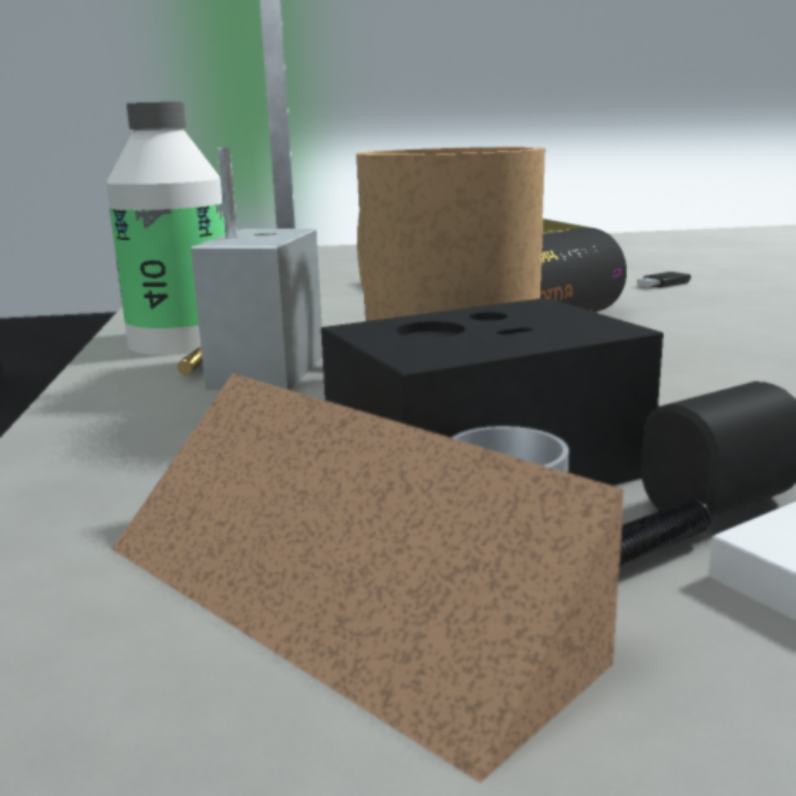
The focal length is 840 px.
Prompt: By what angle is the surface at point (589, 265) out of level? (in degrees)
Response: 67°

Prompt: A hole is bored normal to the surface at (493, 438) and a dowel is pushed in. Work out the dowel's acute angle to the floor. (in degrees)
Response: 0°

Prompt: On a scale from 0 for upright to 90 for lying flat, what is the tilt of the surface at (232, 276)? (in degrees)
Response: 0°

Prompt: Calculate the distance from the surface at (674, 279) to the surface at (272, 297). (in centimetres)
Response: 34.1 centimeters

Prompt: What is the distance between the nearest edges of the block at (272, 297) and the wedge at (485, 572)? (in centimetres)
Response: 11.4 centimeters

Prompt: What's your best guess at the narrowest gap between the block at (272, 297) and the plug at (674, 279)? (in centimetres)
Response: 26.8 centimeters

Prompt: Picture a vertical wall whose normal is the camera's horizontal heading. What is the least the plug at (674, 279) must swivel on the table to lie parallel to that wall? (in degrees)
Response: 33°

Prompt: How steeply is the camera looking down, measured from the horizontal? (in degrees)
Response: 18°

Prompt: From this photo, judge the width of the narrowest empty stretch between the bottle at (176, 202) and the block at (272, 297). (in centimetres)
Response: 2.7 centimeters

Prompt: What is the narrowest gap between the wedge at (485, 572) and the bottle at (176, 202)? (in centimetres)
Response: 20.0 centimeters

